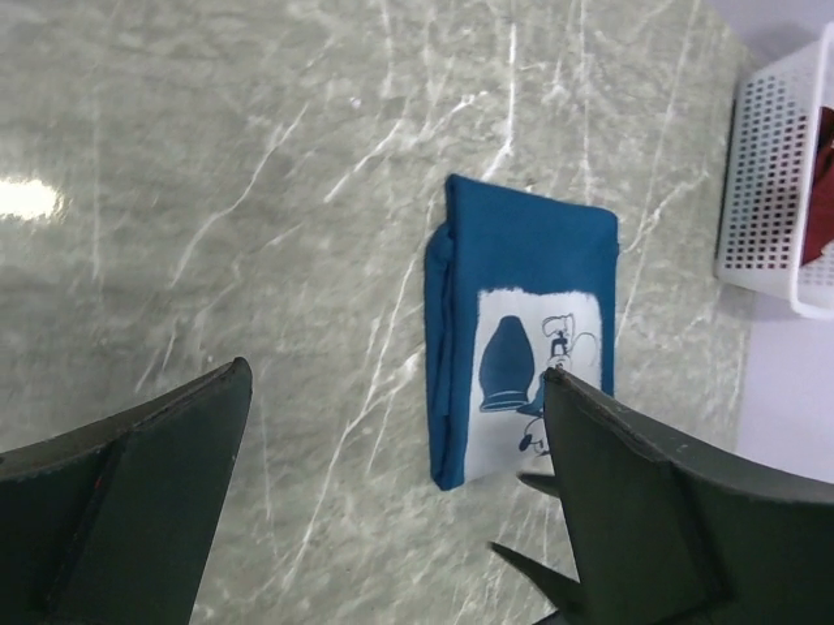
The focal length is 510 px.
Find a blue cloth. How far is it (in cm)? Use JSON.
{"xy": [519, 263], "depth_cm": 40.7}
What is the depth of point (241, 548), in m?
0.301
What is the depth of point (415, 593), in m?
0.395
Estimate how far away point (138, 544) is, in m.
0.091
